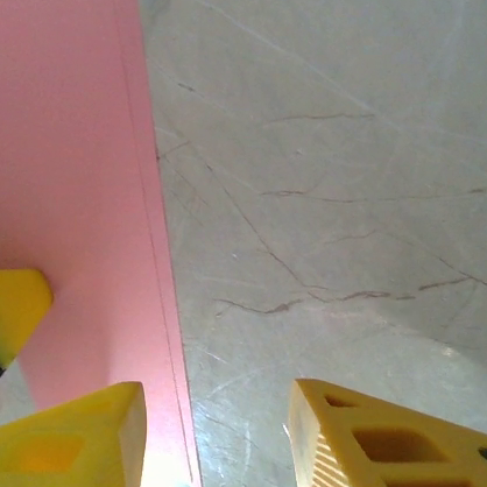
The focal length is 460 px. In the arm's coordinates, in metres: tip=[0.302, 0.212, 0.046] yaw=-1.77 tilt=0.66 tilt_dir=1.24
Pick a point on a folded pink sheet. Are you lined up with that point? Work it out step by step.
Folded pink sheet: pixel (41, 140)
Where the gripper would land, going straight down: (298, 328)
Gap right in the image ≈ -0.101 m
Gap up in the image ≈ 0.040 m
Image right, in the arm's axes = (cos(yaw), sin(yaw)) = (cos(-1.77), sin(-1.77)) = (-0.198, -0.980)
Image up, in the arm's axes = (-sin(yaw), cos(yaw)) = (0.980, -0.198)
Move = gap right * image right + gap up * image up = -0.101 * (-0.198, -0.980) + 0.040 * (0.980, -0.198) = (0.059, 0.091) m
Target = tip + move = (0.302, 0.212) + (0.059, 0.091) = (0.361, 0.303) m
Distance to move = sqrt(0.059^2 + 0.091^2) = 0.108 m
Lined up (within 0.02 m)? 0.108 >= 0.02, so no
